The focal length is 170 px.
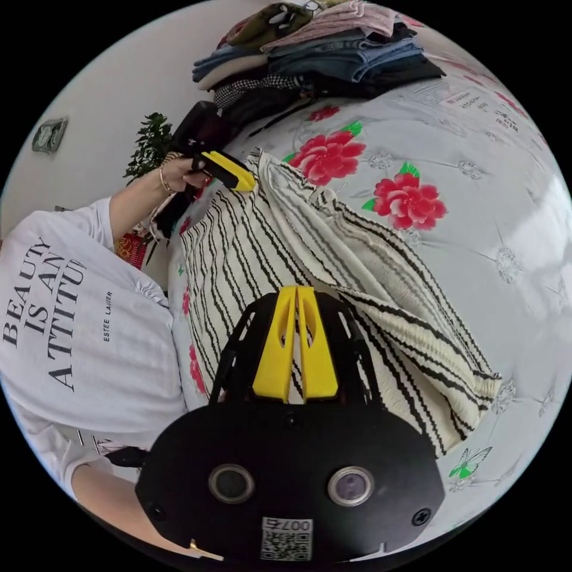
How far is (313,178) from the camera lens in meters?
0.26

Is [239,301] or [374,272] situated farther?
[239,301]

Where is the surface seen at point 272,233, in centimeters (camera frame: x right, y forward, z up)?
(-2.5, 26.6, 9.6)

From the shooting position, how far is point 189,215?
65.4 cm

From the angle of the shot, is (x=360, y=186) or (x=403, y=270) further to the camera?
(x=360, y=186)

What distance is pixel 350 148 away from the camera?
0.23 meters

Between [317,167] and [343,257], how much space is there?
0.693ft

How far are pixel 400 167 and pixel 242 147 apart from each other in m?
0.62

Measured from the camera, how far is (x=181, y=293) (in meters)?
0.47

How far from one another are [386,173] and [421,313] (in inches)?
8.00

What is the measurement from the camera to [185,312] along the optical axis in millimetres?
429

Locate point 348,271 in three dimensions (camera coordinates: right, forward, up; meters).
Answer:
(0.068, 0.179, 0.022)

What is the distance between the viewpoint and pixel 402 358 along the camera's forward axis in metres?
0.14

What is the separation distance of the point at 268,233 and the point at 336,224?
0.12m

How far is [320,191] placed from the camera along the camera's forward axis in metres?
0.24

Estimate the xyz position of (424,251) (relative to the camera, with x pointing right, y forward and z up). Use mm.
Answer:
(150, 145, 44)

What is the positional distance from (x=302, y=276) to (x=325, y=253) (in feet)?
0.13

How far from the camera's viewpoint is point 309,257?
21.1 cm

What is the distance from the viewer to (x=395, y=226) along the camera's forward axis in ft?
0.56

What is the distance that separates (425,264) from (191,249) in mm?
570

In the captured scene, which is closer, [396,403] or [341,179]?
[396,403]
